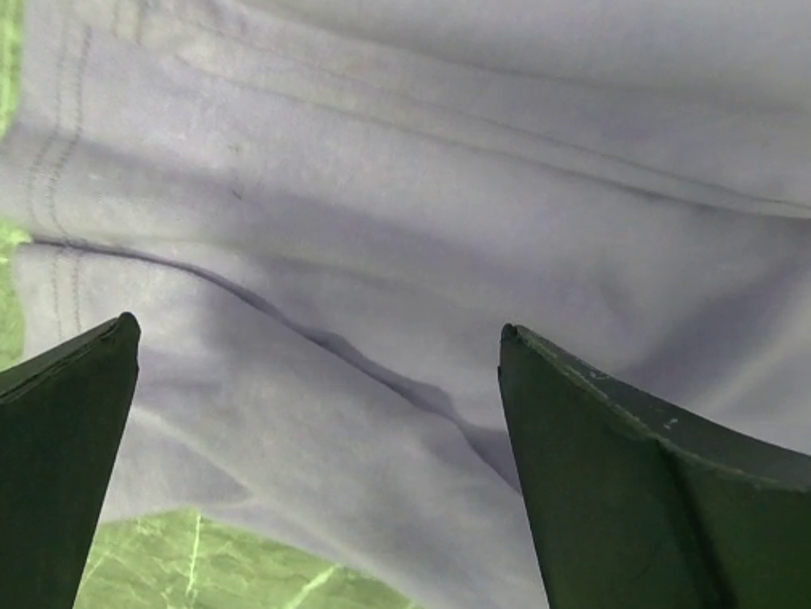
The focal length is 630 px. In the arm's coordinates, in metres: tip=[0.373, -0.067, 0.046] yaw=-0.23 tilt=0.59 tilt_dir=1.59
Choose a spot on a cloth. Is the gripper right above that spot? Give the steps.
Cloth: pixel (346, 124)
Going straight down, the gripper lands at: (342, 283)
Offset right in the image ≈ 0.000 m
Offset up in the image ≈ 0.046 m
Image right, in the arm's axes = (cos(yaw), sin(yaw)) = (cos(-0.23), sin(-0.23)) = (0.974, -0.228)
Image up, in the arm's axes = (-sin(yaw), cos(yaw)) = (0.228, 0.974)
Move = offset right × image right + offset up × image up = 0.000 × (0.974, -0.228) + 0.046 × (0.228, 0.974) = (0.010, 0.045) m
New position = tip + move = (0.373, -0.067) + (0.010, 0.045) = (0.383, -0.022) m
Length of the move = √(0.010² + 0.045²) = 0.046 m
Lined up (within 0.02 m)? 0.046 ≥ 0.02, so no
